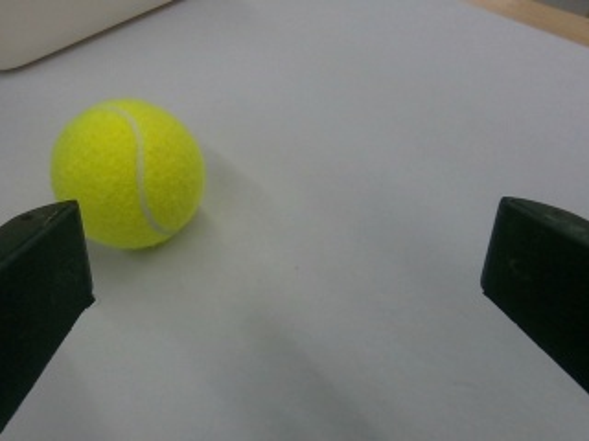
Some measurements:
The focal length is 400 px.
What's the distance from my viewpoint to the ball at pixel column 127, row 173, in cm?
14.8

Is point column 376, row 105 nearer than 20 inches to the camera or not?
yes

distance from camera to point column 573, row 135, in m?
0.261

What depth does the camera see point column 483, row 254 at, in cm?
20.1

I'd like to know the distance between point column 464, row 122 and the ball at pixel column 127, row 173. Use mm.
212

